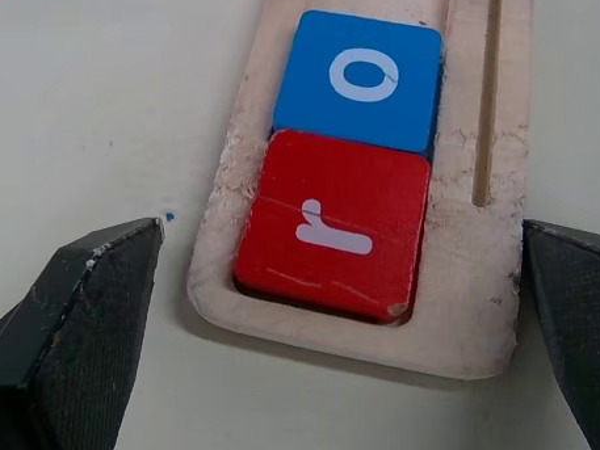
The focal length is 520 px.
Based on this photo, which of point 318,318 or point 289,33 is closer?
point 318,318

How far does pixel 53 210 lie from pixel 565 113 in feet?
0.355

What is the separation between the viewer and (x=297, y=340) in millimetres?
92

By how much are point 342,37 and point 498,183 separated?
45 millimetres

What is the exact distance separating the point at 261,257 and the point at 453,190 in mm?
39

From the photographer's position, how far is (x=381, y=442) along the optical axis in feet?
0.286

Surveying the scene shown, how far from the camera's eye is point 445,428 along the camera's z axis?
88 mm

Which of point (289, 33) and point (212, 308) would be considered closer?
point (212, 308)

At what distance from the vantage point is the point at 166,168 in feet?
0.351

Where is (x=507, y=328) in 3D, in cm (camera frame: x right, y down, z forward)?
(3.6, 1.8, 9.1)

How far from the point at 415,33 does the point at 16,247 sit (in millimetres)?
94

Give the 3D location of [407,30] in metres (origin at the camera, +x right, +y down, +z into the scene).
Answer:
(0.023, -0.042, 0.110)

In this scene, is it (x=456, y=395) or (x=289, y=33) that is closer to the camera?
(x=456, y=395)

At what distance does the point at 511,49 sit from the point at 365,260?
0.061 meters

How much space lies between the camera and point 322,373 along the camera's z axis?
0.090m

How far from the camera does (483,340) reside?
9.1 cm

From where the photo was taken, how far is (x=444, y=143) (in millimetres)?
104

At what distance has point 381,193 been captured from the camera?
0.095 m

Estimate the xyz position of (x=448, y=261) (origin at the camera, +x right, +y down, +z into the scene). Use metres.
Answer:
(0.027, 0.007, 0.095)

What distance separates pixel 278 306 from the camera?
9.3cm

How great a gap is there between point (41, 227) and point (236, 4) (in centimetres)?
7.0
